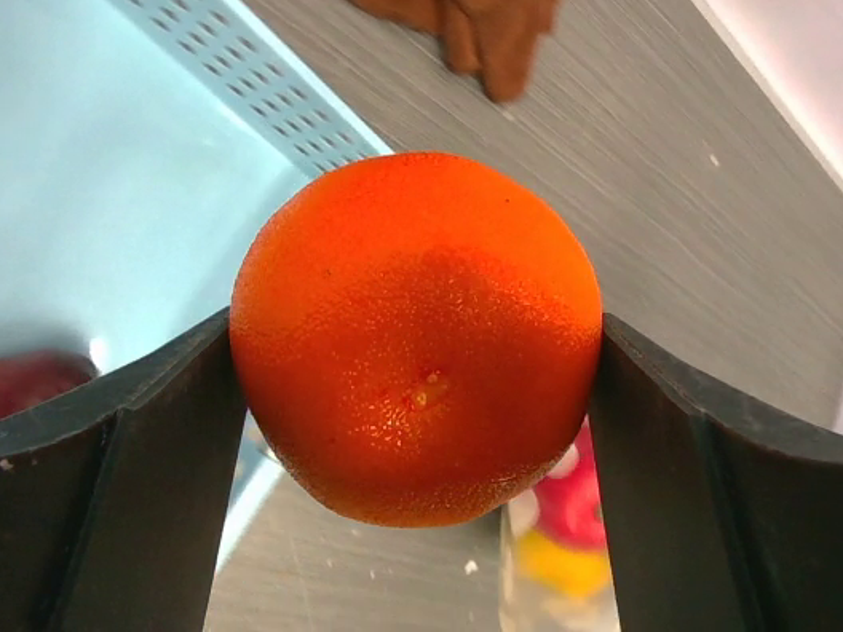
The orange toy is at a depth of 0.105 meters.
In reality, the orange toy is 0.070 meters wide.
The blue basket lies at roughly 0.287 meters from the camera.
